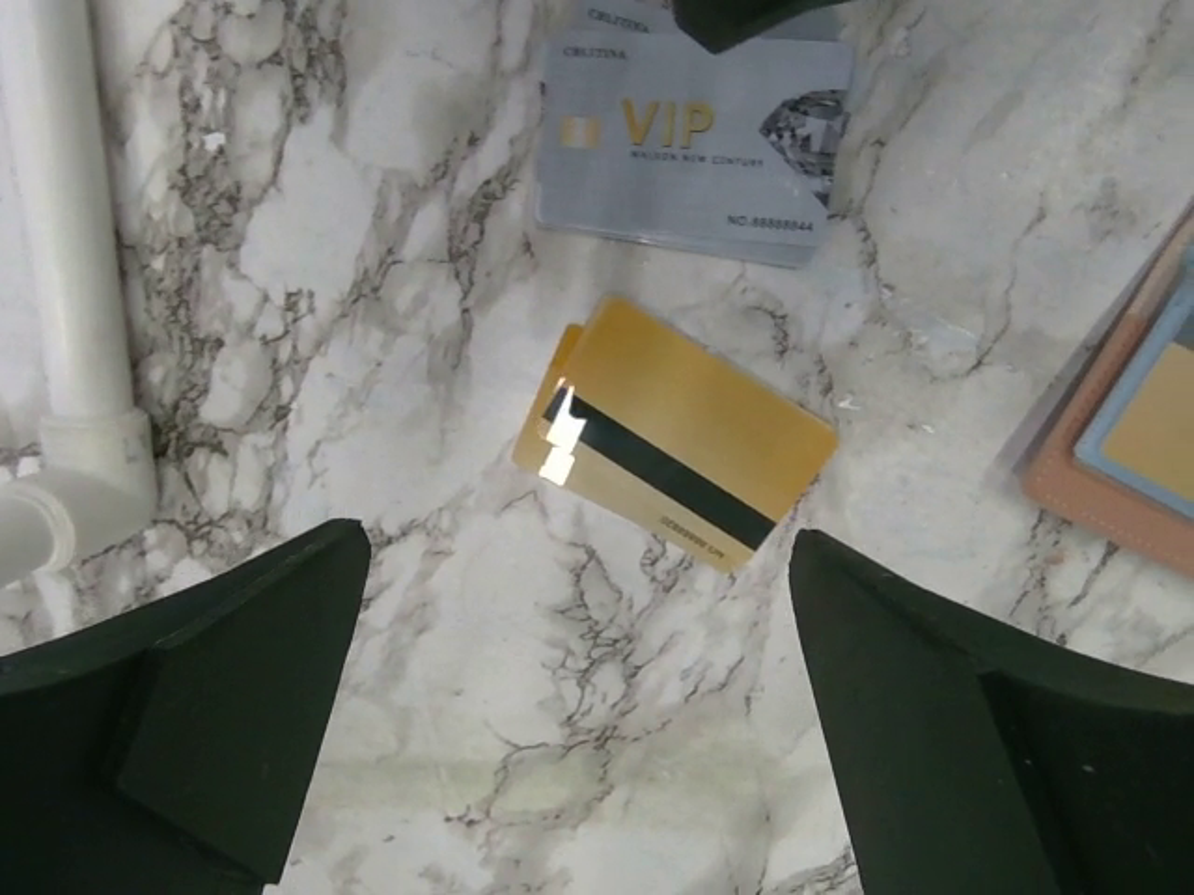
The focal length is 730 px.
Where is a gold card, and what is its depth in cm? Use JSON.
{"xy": [644, 424], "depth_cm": 24.1}
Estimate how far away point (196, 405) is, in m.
0.273
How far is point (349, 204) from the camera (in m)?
0.240
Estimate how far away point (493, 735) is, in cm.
29.5
